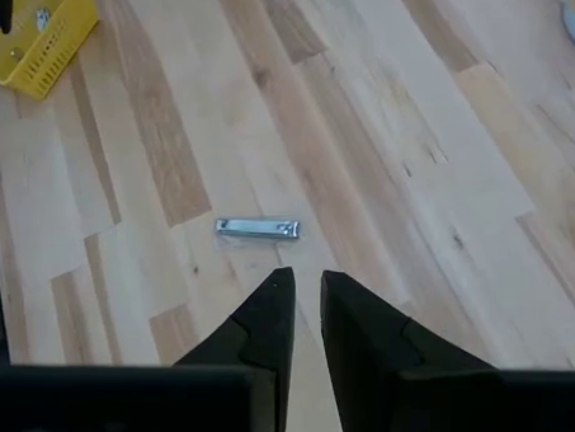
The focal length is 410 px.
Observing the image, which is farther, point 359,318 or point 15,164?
point 15,164

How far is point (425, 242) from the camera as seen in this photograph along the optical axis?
360mm

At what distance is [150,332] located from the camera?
0.366 m

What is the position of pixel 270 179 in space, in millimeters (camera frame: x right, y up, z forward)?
(-16, 35, 394)

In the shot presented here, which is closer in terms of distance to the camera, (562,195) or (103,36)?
(562,195)

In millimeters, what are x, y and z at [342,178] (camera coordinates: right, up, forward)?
(50, 35, 386)

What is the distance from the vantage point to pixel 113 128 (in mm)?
434

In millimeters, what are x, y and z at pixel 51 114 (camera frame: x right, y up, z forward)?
(-268, 114, 450)

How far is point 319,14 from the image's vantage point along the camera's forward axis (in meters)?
0.443

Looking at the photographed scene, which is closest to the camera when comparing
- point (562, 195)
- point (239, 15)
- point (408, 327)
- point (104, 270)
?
point (408, 327)

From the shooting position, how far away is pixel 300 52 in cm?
43.2

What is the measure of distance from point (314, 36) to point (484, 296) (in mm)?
304

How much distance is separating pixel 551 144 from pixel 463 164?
0.077 metres

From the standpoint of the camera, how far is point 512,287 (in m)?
0.341

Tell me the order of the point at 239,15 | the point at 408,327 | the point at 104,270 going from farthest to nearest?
the point at 239,15, the point at 104,270, the point at 408,327

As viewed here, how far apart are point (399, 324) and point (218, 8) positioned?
1.566ft

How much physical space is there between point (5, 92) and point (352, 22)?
409mm

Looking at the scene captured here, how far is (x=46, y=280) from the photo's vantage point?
0.393 meters

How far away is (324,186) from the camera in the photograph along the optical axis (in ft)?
1.267

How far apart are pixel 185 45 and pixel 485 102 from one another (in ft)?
1.043

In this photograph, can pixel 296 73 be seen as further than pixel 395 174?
Yes

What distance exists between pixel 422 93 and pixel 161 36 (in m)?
0.295

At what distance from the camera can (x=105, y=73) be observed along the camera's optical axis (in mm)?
457
